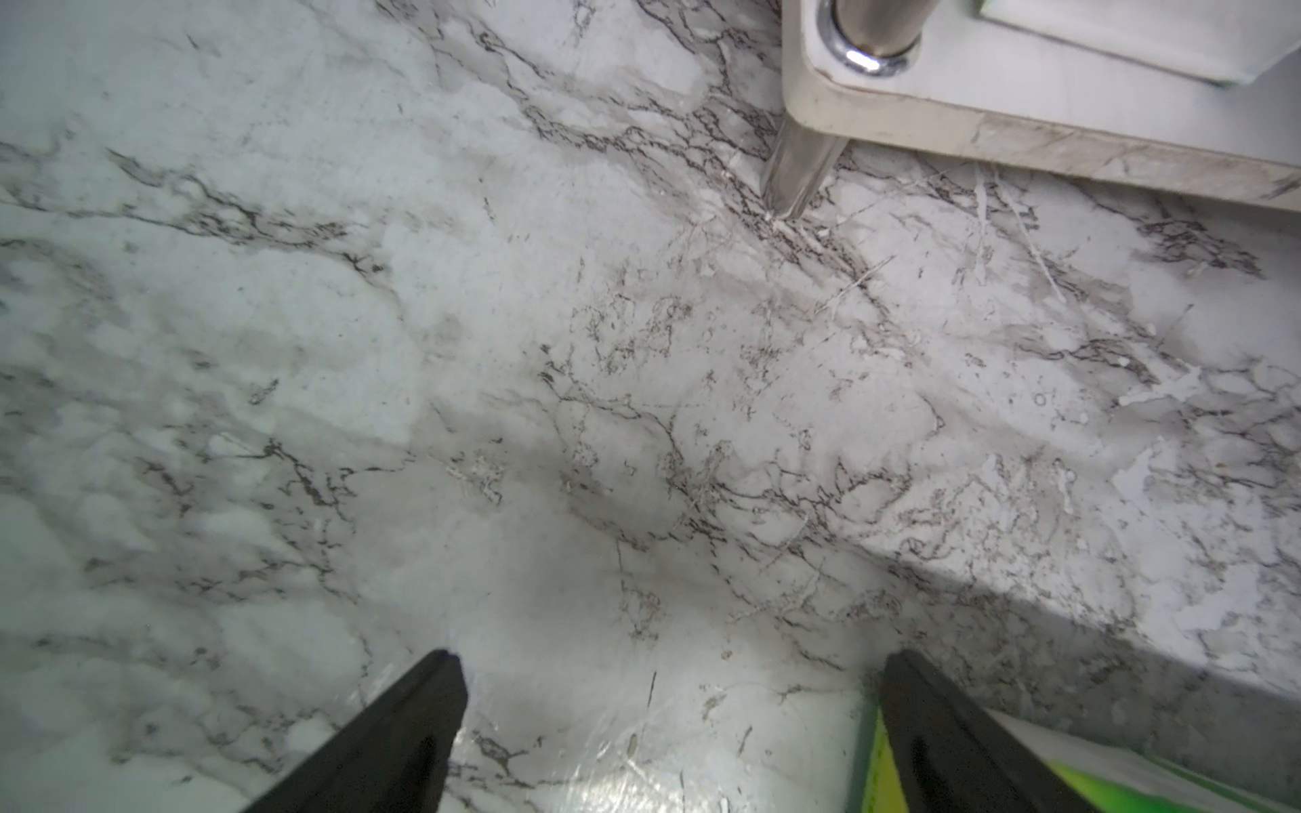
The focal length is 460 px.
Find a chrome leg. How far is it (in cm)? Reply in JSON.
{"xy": [806, 150], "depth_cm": 15.4}
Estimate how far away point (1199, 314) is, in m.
0.205
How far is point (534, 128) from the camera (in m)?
0.178
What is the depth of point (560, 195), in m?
0.174
